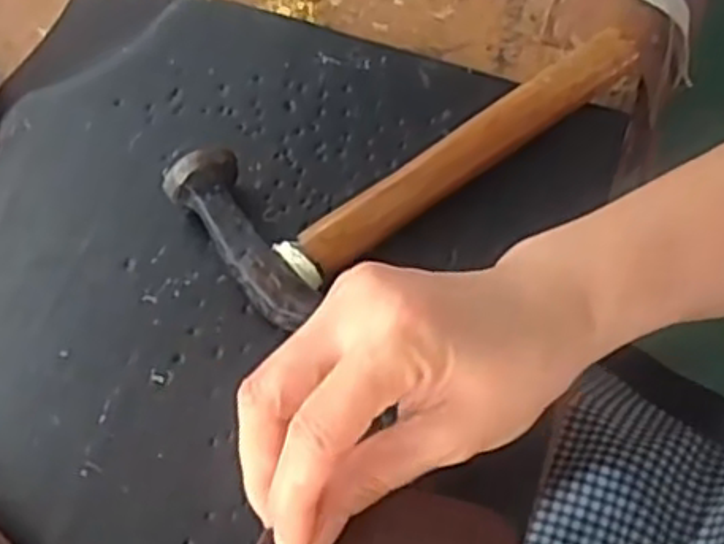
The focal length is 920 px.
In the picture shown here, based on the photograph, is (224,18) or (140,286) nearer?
(140,286)

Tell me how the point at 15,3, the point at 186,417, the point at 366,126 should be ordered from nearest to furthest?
the point at 186,417 → the point at 366,126 → the point at 15,3

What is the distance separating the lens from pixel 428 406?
0.301 m

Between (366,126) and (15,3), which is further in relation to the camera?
(15,3)

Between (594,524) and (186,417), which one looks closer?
(186,417)

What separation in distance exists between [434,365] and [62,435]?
192mm

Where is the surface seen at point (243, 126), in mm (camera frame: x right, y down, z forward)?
(-60, -74, 469)

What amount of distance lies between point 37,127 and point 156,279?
106 millimetres

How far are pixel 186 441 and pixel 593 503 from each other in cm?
23.1

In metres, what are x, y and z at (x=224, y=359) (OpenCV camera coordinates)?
(-0.061, 0.038, 0.414)

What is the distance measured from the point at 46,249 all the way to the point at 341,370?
0.212 metres

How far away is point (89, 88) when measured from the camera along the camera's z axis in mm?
478

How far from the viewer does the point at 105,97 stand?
47.4 centimetres

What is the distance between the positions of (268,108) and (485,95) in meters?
0.112

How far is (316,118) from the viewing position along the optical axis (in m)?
0.472

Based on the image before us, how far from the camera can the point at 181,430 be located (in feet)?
1.317

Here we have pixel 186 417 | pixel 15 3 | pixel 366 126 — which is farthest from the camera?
pixel 15 3

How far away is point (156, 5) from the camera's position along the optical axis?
505mm

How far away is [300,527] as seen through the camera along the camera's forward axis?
289mm

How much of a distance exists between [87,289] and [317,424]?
19.1 cm

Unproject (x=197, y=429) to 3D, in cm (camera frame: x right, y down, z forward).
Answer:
(-7.0, 6.7, 40.1)

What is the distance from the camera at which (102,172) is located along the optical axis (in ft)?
1.498

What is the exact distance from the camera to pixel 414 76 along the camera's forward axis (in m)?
0.480
